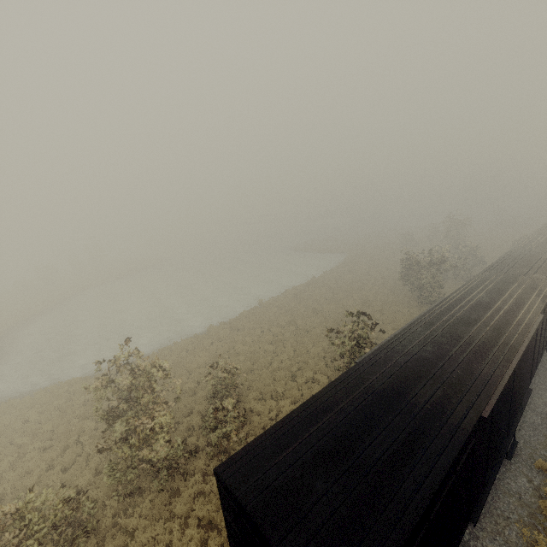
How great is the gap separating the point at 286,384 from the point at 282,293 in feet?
55.4

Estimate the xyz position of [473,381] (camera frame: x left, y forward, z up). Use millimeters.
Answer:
(-5590, 7660, -3028)

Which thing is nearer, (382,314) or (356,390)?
(356,390)

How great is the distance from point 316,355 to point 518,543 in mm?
12219

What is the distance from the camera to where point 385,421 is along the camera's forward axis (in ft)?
21.4

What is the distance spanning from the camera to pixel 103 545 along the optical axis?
31.9ft

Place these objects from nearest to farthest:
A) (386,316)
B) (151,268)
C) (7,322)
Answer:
1. (386,316)
2. (7,322)
3. (151,268)

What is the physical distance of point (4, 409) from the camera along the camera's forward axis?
1722 centimetres

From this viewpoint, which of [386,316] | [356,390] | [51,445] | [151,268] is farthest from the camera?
[151,268]

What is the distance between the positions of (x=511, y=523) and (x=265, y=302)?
948 inches

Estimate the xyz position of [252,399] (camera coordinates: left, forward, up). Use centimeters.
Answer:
(117, 1534, -707)

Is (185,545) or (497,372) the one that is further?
(185,545)

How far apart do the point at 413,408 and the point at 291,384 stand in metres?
10.5

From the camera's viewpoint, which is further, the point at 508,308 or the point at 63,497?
the point at 508,308

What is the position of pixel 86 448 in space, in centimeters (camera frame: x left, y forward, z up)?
(932, 1366, -873)

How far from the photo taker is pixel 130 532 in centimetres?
1002

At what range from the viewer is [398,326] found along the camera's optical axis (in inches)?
881

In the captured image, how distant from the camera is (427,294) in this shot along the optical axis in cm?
2414

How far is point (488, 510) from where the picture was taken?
29.5 ft
